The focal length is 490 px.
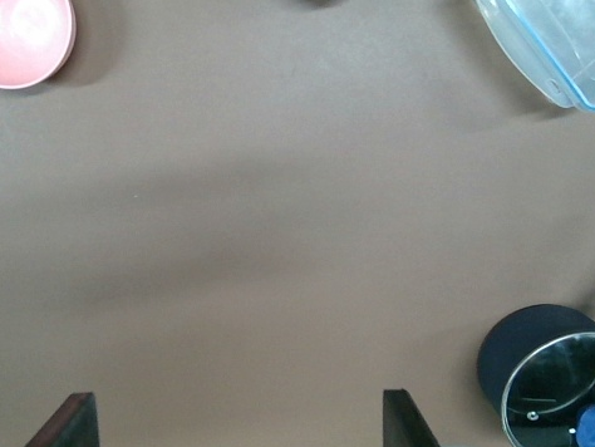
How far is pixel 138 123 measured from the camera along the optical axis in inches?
21.25

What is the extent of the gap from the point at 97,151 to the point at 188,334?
24.6 cm

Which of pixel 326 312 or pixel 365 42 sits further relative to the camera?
pixel 326 312

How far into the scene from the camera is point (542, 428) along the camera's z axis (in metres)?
0.575

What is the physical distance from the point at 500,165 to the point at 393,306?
0.675 ft

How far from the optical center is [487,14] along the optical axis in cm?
48.4

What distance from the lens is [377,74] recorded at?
1.752ft

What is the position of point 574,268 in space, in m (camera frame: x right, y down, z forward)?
(0.329, 0.053, 0.590)

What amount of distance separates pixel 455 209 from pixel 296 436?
0.353 meters

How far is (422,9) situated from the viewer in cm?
52.0

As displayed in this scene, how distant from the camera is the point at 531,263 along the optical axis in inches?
23.15

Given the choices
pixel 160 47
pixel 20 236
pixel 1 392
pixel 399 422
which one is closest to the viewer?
pixel 399 422

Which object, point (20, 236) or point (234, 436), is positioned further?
point (234, 436)

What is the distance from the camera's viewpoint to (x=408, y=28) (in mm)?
524

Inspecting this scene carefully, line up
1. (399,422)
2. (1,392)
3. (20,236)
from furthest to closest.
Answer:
(1,392), (20,236), (399,422)

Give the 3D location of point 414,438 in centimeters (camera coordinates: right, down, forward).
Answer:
(2.9, 5.3, 12.0)

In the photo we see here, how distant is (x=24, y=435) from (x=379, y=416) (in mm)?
470

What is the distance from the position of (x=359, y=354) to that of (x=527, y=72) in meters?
0.370

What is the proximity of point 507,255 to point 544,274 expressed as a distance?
51 millimetres

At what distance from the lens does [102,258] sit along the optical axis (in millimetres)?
574

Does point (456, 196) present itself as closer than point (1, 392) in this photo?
Yes

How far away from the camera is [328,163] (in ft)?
1.822

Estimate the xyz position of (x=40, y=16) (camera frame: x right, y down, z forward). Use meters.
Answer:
(-0.274, -0.221, 0.501)
